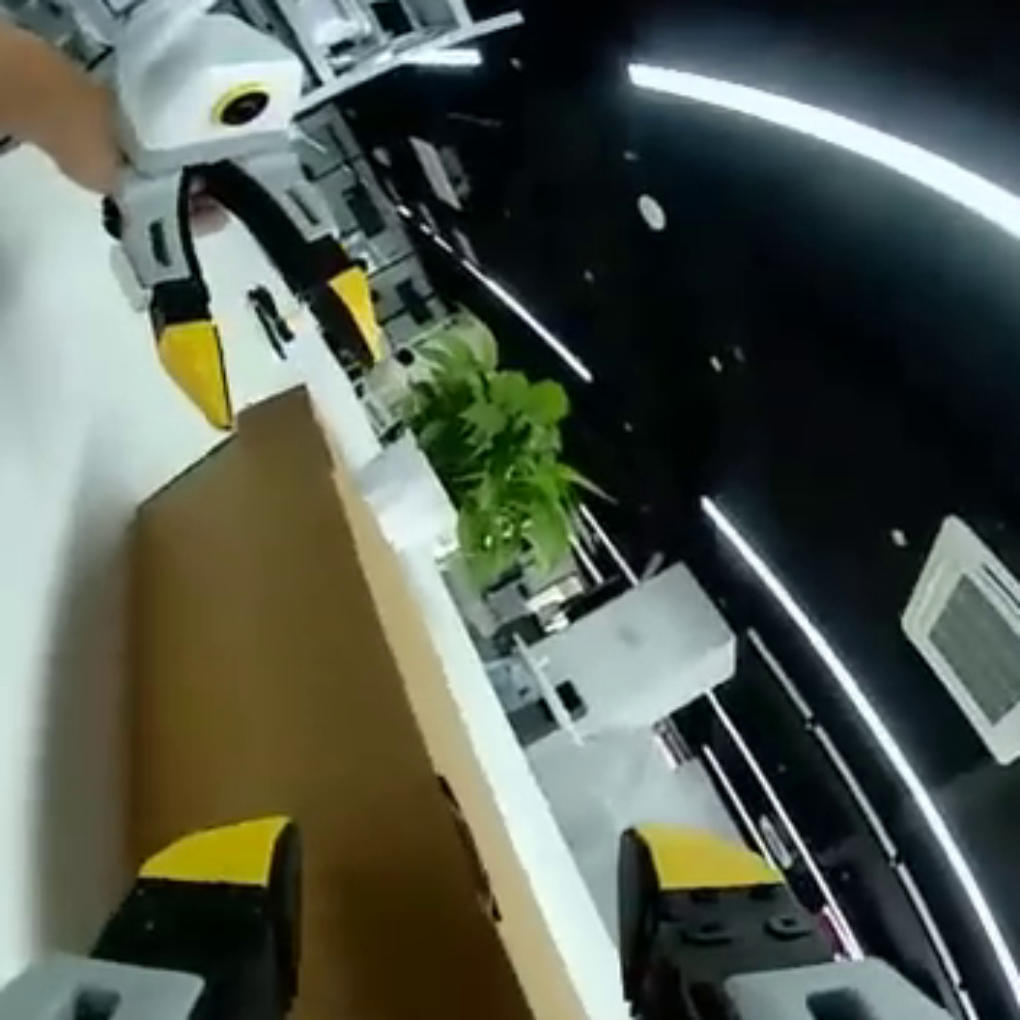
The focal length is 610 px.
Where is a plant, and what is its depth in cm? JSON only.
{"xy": [485, 421], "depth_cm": 76.4}
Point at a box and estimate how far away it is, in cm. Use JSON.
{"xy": [291, 691], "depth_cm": 17.9}
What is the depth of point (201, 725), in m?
0.187
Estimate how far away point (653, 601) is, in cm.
576.3
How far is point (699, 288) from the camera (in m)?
3.064
